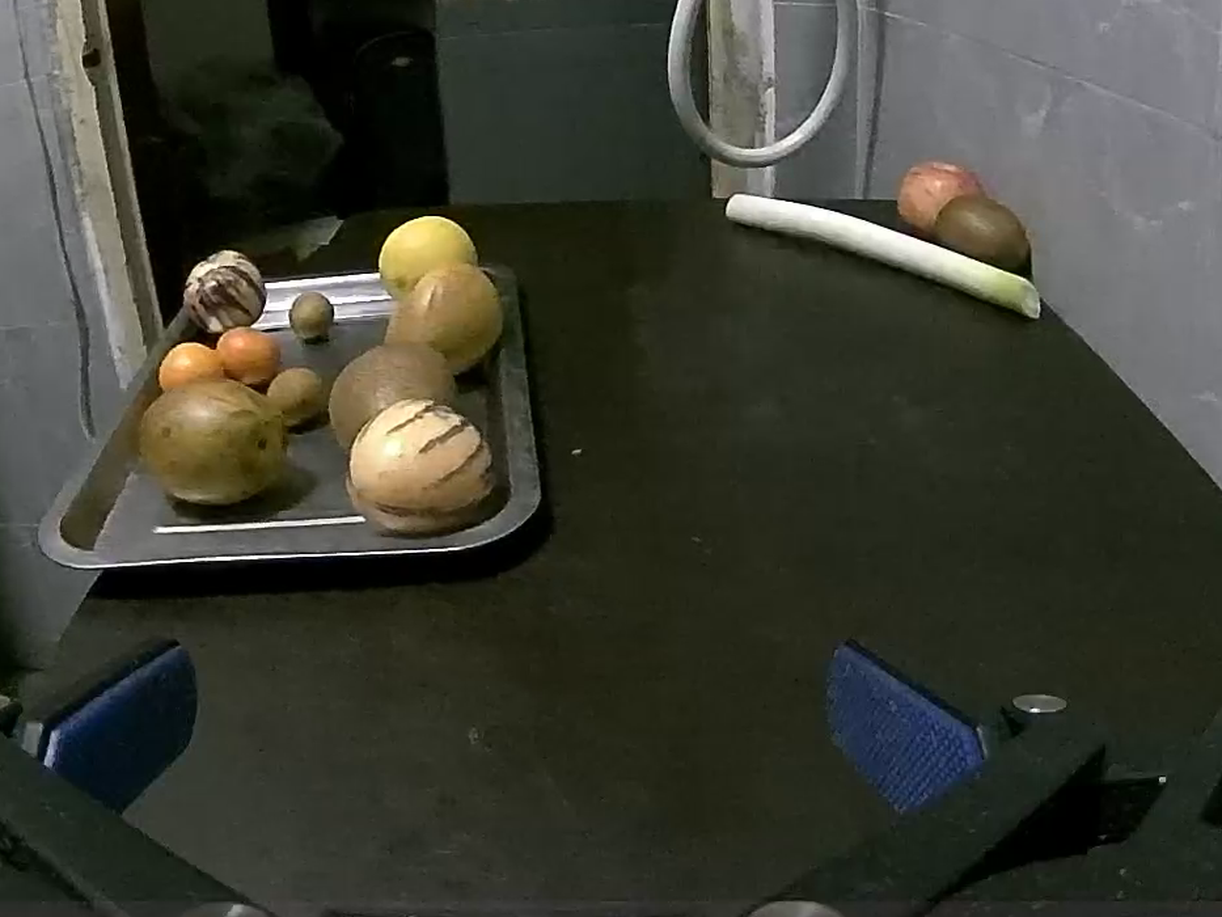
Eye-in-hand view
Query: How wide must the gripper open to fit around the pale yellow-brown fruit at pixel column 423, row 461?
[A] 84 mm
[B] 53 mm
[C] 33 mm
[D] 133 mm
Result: B
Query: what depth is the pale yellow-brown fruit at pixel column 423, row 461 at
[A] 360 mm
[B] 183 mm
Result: A
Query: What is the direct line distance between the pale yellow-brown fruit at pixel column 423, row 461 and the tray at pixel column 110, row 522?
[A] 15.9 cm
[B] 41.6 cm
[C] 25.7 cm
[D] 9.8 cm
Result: A
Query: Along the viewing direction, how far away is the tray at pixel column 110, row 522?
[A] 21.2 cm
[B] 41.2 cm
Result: B
